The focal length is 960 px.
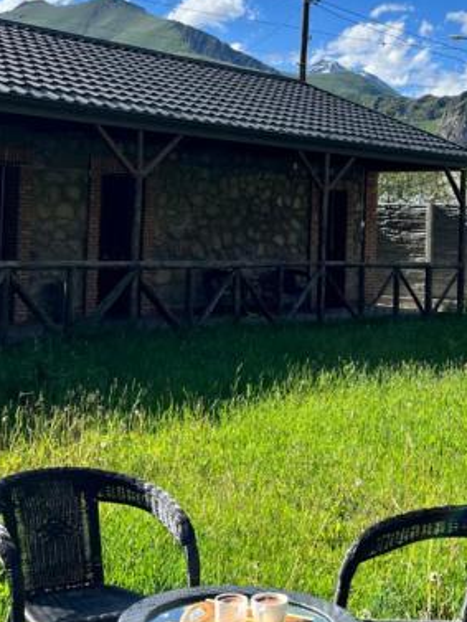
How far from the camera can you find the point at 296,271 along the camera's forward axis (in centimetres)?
1595

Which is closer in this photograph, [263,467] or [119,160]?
[263,467]

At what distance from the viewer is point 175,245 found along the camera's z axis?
14.2 m

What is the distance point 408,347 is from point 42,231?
5.02 meters

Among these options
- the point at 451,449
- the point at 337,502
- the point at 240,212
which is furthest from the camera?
the point at 240,212

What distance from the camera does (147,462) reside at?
578 cm

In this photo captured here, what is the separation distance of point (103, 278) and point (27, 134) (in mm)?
2661

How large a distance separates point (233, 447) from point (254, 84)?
12565 mm

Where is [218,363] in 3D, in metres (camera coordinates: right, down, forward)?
(-0.15, 0.50, 9.44)

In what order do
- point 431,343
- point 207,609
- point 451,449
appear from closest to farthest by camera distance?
point 207,609 → point 451,449 → point 431,343

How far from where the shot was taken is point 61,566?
3415 millimetres

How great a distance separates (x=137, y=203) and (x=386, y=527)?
9.10 meters

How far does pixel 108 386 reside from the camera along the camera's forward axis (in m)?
8.11

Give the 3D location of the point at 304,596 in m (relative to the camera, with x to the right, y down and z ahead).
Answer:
(0.20, 0.81, 2.88)

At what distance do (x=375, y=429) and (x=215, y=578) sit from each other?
2.81 m

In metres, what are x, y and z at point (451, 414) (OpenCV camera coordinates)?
(1.61, 0.75, 7.27)

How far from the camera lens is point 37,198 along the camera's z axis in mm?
12527

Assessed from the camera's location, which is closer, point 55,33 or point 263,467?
point 263,467

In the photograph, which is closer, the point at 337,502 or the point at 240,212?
the point at 337,502

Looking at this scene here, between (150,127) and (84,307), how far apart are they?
2.86 m

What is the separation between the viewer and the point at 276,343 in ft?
36.2

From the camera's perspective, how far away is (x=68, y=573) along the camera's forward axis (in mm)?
3430

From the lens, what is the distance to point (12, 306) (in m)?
12.6
